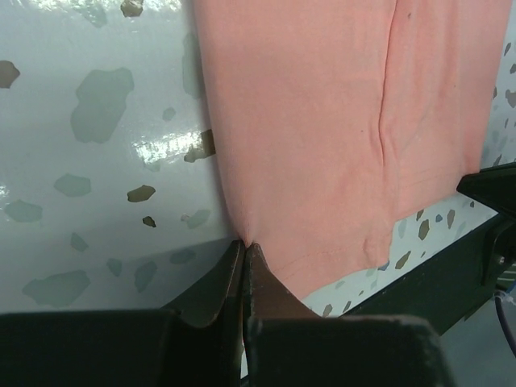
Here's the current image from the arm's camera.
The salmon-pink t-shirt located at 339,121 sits 77 mm from the gripper's fingertips.
